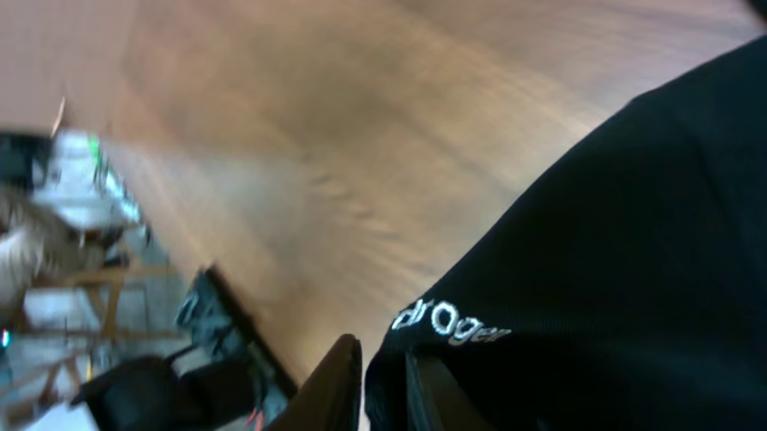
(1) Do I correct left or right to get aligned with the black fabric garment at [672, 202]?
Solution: right
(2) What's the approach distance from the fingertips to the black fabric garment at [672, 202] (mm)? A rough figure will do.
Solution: 137 mm
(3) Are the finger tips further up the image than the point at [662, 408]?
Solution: yes
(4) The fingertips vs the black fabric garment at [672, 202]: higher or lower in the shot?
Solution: lower
